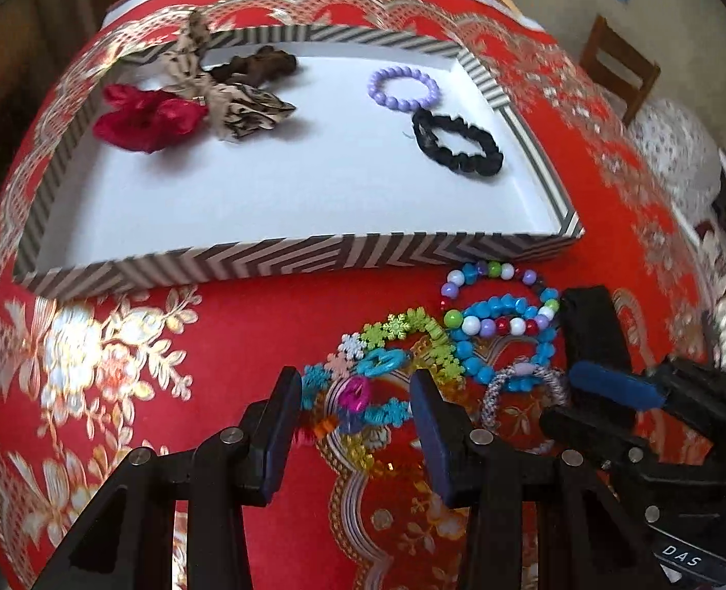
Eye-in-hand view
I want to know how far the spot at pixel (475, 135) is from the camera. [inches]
From the lens, the spot at pixel (475, 135) is about 8.1 in away.
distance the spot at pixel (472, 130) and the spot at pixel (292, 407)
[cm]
Going straight from the spot at pixel (472, 130) to the spot at pixel (292, 407) covers 22.1 cm.
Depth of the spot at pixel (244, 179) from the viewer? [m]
The depth of the spot at pixel (244, 179) is 0.170 m.
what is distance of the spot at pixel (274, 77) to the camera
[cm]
From the lens, the spot at pixel (274, 77) is about 20.4 cm away.
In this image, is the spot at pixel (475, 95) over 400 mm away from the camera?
No
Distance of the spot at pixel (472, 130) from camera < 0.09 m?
No
